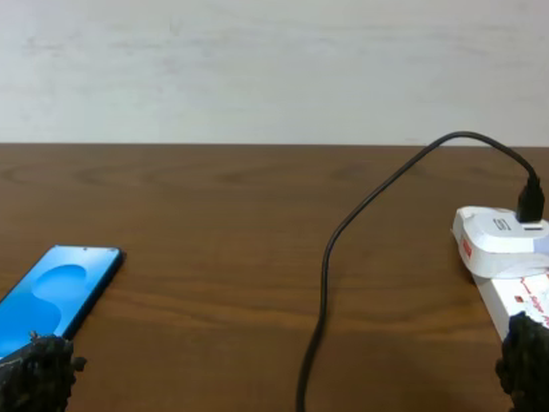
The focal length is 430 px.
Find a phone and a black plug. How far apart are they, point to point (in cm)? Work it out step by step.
Phone: pixel (50, 301), depth: about 34.6 cm
Black plug: pixel (530, 201), depth: about 32.5 cm
Gap in the image plane: about 38.2 cm
Depth gap = 34.6 - 32.5 = 2.1 cm
Total distance = sqrt(gap in the image plane^2 + depth gap^2) = sqrt(38.2^2 + 2.1^2) = 38.3 cm
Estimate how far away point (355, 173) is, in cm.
53.6
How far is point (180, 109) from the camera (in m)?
0.621
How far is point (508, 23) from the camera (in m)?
0.518
